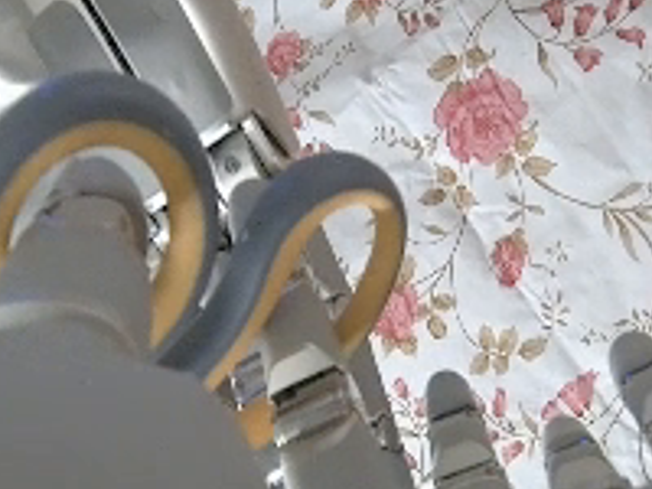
From the lens, the point at column 441, row 343 is about 0.667 m away.
distance from the point at column 539, row 324 to the point at column 441, row 343 is roughly 0.092 m
The point at column 285, row 57 and the point at column 402, row 76 are 0.156 m apart.
The range from the camera to the point at column 47, row 60 is 0.201 m.
The front-to-back separation from the point at column 539, row 324 back to the point at column 402, row 76 is 0.095 m.
The distance between the camera and the point at column 379, row 63 comes out to 0.740 m.
